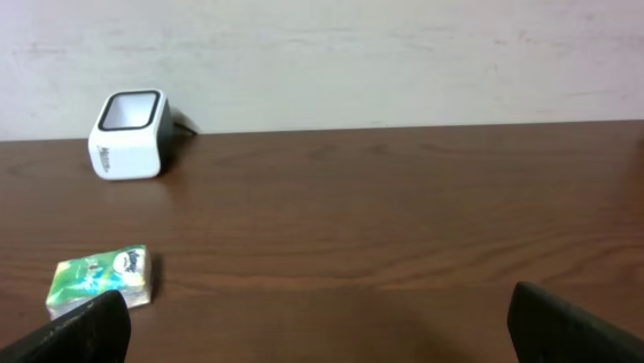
depth of point (235, 171)
Reply in plain English.
In camera coordinates, point (235, 171) has a depth of 49.8 cm.
I need to know which of point (582, 271) and point (256, 192) is farther from the camera. Reply in plain English.
Between point (582, 271) and point (256, 192), the more distant from the lens is point (256, 192).
I'm trying to tell which is farther from the camera, point (191, 209) or point (491, 156). Reply in plain English.
Of point (191, 209) and point (491, 156), the more remote from the camera is point (491, 156).
